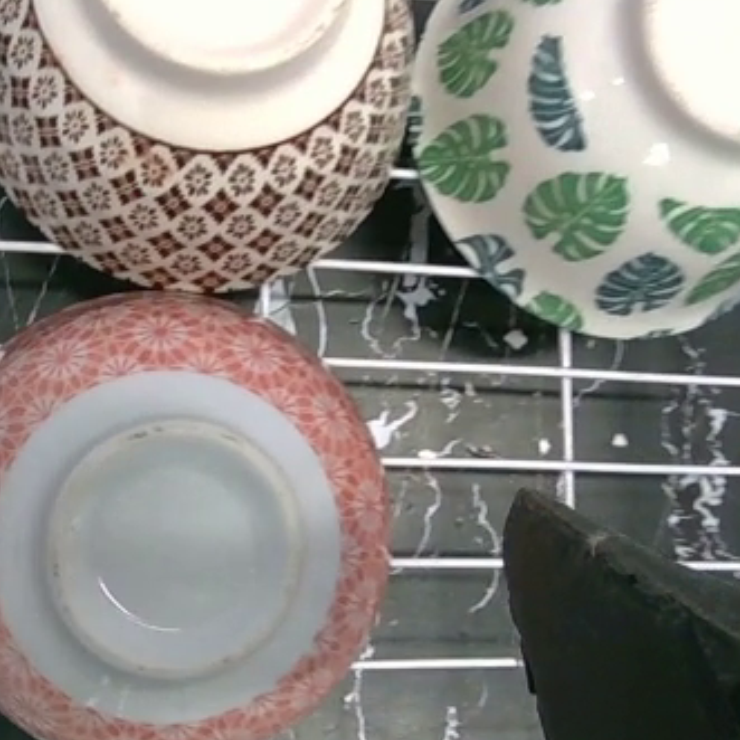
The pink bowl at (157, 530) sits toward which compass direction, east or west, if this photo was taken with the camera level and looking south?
east
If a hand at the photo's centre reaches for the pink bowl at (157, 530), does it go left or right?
left
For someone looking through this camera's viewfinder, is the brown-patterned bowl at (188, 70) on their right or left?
left
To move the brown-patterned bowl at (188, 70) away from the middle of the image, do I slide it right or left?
left
